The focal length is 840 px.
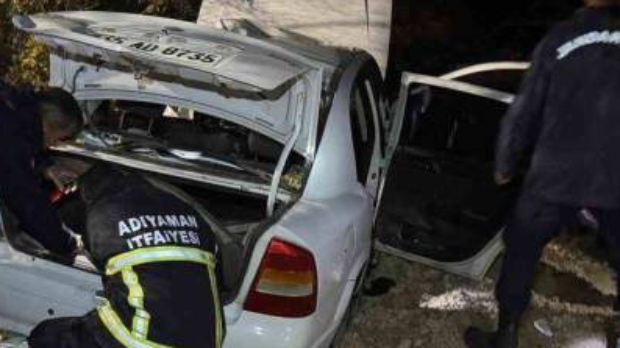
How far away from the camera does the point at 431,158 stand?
4605 mm

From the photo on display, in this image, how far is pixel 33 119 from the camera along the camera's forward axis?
313 cm

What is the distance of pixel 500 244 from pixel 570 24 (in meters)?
1.26

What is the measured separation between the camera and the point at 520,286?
3859mm

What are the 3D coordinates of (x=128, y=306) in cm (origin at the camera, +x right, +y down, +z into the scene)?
(-55, 41, 252)

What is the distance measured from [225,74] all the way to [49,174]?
36.7 inches

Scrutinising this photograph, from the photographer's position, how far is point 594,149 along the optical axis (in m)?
3.57

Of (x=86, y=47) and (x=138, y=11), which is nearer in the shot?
(x=86, y=47)

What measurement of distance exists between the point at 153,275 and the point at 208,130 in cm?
173

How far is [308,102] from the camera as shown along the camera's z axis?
3519 millimetres

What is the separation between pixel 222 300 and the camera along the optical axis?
3.05 m

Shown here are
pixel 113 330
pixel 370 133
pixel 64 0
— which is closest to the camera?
pixel 113 330

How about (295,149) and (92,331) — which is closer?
(92,331)

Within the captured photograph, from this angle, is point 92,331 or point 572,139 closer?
point 92,331

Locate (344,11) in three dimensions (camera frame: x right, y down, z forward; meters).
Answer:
(0.20, -0.99, 5.23)

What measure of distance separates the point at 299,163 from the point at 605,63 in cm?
132

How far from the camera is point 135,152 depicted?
139 inches

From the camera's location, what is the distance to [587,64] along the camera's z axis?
11.6 ft

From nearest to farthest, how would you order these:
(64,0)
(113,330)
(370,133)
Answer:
(113,330) < (370,133) < (64,0)

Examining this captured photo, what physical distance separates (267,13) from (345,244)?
2346mm

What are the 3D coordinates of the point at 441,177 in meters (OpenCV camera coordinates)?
(0.70, 0.02, 4.59)

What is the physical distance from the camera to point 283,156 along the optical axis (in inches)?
128

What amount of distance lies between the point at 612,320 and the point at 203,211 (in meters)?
2.45
